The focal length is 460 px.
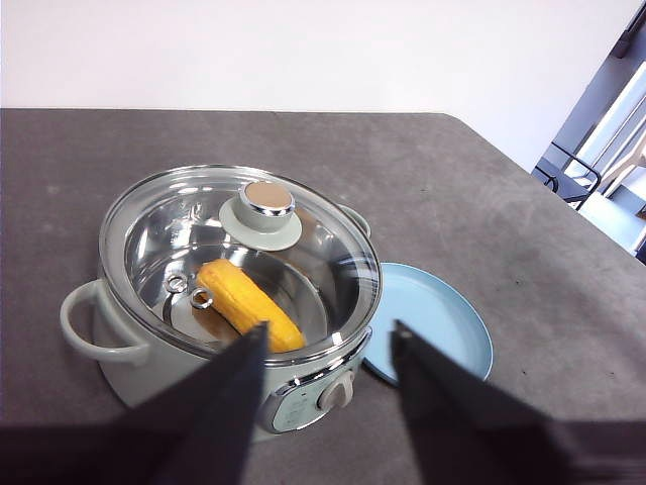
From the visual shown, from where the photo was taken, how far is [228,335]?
432mm

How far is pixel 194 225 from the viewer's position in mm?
449

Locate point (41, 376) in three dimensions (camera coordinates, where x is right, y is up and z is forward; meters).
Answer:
(-0.252, -0.116, 0.401)

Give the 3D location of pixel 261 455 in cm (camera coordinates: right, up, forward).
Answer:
(-6.1, -18.7, 40.6)

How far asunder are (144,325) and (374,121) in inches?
31.98

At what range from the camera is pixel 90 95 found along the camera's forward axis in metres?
0.72

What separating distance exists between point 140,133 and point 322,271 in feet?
1.38

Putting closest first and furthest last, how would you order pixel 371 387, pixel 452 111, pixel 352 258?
1. pixel 352 258
2. pixel 371 387
3. pixel 452 111

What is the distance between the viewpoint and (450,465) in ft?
0.29

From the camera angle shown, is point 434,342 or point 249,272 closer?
point 249,272

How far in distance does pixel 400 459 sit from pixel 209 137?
57.2 centimetres

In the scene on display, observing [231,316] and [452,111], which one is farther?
[452,111]

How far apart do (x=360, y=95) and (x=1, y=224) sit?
72.3cm

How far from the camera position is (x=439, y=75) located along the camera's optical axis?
1.08m

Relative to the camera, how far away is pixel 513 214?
888 millimetres

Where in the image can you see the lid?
(243, 254)

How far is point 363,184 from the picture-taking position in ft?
2.65

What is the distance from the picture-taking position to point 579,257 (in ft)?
2.76
